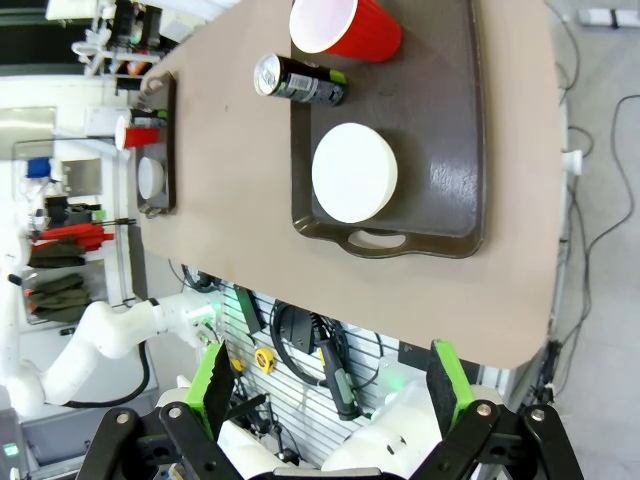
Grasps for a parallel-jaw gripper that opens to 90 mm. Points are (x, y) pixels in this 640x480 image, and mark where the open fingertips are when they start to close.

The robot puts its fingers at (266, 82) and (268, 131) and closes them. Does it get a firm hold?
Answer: No

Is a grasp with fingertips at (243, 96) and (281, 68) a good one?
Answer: No

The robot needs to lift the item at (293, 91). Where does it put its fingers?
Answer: [[278, 105], [293, 50]]

